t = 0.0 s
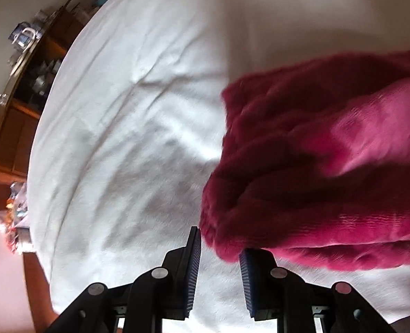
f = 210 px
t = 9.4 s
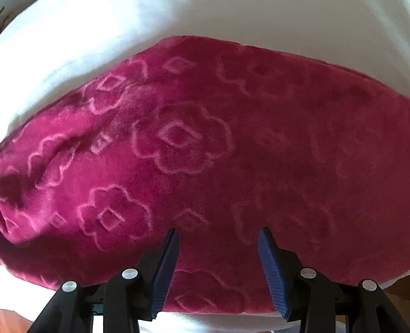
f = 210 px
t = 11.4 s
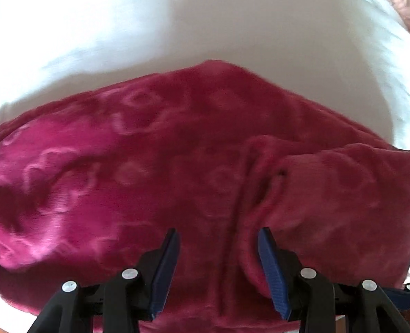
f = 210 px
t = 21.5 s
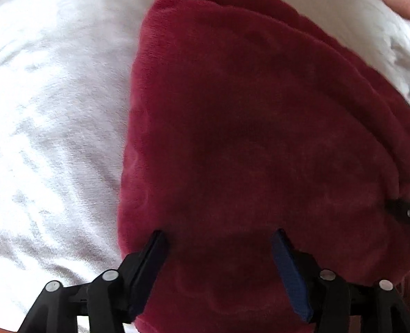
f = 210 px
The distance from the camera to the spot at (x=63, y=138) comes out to 190 mm.
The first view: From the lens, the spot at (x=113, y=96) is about 302 mm away.
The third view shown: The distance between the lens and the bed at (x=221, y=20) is 283 mm.
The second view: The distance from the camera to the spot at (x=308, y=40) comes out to 230 mm.
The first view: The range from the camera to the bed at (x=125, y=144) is 274 mm.
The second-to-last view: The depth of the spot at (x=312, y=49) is 292 mm.
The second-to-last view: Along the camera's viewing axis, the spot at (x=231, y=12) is 287 mm out.
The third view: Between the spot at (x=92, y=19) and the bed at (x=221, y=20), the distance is 213 mm.
